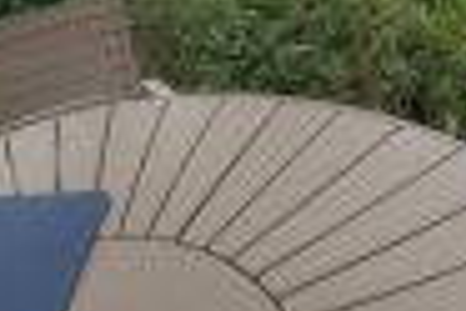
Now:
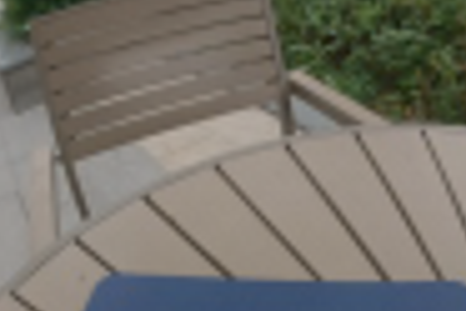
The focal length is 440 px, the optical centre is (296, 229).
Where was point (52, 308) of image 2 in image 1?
out of view
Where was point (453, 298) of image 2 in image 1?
[99, 201]
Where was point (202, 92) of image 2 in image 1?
[67, 100]
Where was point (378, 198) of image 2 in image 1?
[97, 145]
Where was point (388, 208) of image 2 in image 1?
[99, 150]
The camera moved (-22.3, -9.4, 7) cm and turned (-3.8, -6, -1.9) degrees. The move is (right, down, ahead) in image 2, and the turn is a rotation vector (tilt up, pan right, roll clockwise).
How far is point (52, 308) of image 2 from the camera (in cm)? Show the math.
Same point in image 1: out of view, so can't triangulate
Depth ~ 27.0 cm
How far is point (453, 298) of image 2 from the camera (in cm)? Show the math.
Same point in image 1: (99, 201)
Lens distortion: too large to triangulate
Depth ~ 27.0 cm
